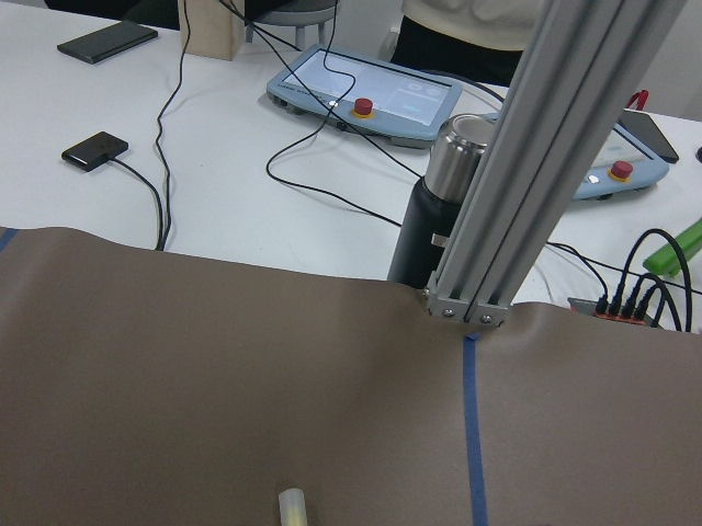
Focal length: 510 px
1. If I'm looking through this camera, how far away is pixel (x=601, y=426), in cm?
39.2 cm from the camera.
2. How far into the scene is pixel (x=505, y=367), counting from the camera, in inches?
The camera is 16.5 in from pixel (x=505, y=367).
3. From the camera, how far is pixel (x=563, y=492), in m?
The depth is 0.353 m.
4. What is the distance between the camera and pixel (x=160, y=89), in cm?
Approximately 80.6 cm.
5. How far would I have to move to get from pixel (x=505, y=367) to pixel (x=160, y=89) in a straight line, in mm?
Just about 682 mm.
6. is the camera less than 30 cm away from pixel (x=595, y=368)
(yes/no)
No.
